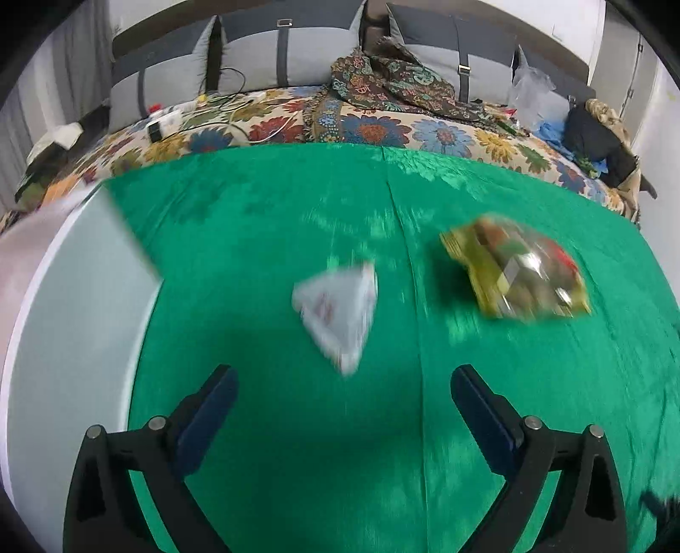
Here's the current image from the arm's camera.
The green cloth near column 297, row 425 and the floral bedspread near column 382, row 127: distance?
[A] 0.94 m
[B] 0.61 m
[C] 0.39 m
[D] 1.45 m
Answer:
[B]
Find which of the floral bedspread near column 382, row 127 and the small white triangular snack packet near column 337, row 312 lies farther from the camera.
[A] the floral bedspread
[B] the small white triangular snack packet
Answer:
[A]
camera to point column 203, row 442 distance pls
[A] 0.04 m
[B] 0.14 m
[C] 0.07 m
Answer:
[C]
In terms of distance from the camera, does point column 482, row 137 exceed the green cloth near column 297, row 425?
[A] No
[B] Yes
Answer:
[B]
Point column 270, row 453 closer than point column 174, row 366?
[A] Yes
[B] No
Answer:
[A]
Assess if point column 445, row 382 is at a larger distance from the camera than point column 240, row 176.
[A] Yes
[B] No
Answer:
[B]
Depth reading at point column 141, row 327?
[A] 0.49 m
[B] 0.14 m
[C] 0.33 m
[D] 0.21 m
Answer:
[B]
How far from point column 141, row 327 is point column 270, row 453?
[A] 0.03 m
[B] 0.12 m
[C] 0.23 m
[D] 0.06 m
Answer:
[B]
